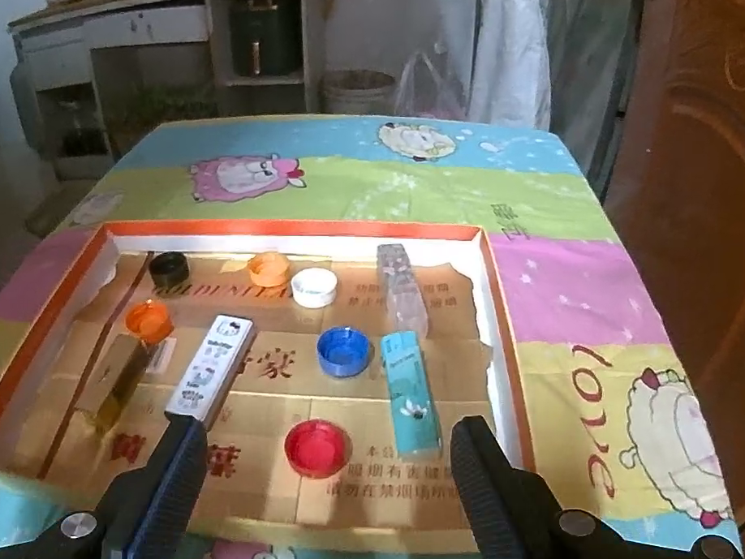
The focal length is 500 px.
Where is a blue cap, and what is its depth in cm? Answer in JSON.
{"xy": [343, 349], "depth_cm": 29.5}
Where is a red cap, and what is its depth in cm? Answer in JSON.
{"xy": [315, 446], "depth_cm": 24.8}
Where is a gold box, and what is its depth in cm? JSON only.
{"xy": [118, 380], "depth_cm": 27.3}
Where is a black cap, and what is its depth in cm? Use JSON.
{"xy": [169, 268], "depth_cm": 35.9}
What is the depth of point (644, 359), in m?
0.294
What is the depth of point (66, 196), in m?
1.282
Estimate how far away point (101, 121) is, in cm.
173.7
